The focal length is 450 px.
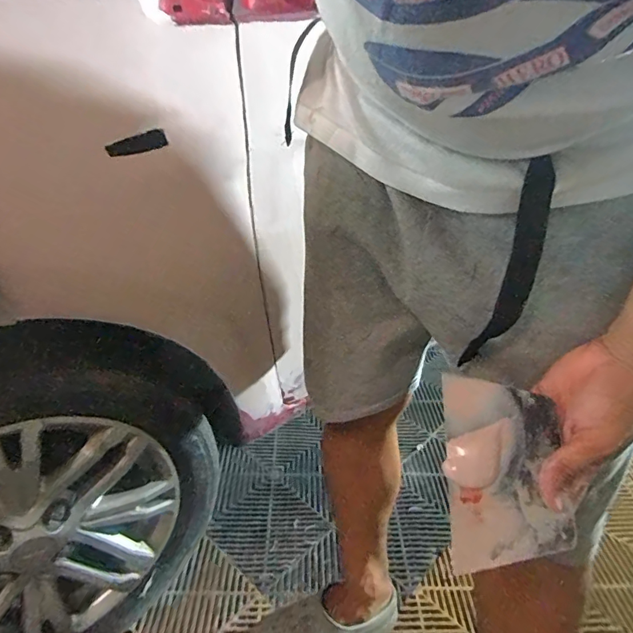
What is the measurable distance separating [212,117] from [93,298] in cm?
26.9

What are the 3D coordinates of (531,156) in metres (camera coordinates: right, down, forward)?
(0.170, -0.127, 0.356)

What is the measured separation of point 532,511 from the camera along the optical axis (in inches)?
13.68

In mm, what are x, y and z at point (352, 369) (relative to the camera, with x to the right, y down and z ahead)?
(43, 63, 535)

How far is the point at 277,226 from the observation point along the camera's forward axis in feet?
2.127

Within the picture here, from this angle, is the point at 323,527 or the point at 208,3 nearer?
the point at 208,3

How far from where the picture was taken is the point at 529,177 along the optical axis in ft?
1.182

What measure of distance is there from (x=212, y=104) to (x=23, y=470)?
522mm

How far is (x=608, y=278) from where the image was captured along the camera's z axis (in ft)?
1.256

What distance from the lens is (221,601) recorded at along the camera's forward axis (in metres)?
0.835

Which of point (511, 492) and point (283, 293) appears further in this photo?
point (283, 293)

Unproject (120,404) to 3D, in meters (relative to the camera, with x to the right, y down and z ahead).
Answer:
(-0.271, 0.122, 0.619)

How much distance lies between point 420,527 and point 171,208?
83.8 centimetres

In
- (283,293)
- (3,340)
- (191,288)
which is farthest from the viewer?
(283,293)

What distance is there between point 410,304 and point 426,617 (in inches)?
27.01

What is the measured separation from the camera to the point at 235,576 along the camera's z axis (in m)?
0.878

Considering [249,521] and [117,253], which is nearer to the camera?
[117,253]

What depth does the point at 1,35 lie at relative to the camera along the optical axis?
43.5 cm

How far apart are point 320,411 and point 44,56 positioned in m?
0.504

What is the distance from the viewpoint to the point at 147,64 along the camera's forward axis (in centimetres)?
52.2

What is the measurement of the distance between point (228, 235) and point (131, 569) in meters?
0.570

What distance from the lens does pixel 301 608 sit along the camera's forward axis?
800mm

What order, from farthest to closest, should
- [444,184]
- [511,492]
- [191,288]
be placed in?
[191,288] → [444,184] → [511,492]
